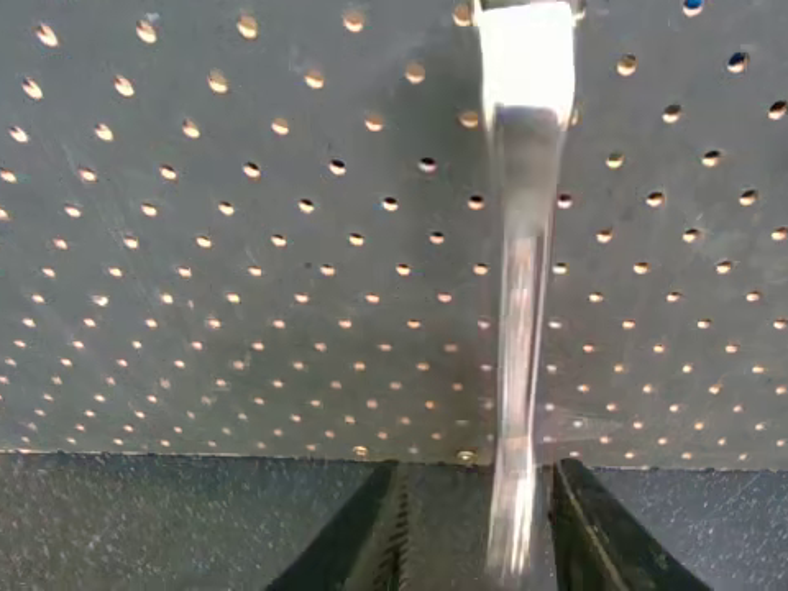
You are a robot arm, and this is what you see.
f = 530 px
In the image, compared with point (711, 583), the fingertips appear higher.
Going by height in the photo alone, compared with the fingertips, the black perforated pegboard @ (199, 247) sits higher.
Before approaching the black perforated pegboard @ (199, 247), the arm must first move 9.7 centimetres left and 0.9 centimetres up.
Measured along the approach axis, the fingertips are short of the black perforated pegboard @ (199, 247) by 9.3 centimetres.
